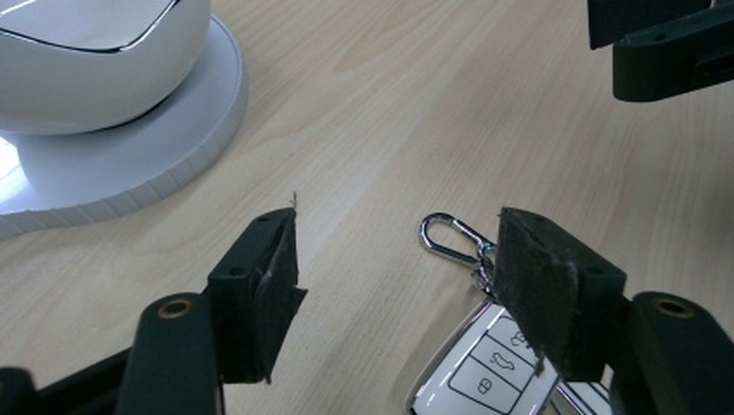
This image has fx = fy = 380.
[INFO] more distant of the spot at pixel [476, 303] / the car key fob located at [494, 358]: The spot at pixel [476, 303]
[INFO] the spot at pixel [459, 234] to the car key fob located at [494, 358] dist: 65 millimetres
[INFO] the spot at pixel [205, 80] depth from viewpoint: 210 millimetres
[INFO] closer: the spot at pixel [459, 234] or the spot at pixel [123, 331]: The spot at pixel [123, 331]
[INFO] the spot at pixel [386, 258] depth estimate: 179 millimetres
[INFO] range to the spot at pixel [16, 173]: 170 millimetres
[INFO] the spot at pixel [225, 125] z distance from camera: 199 millimetres
